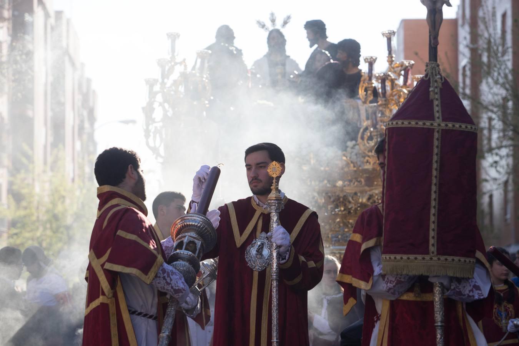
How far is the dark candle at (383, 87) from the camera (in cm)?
2079.7
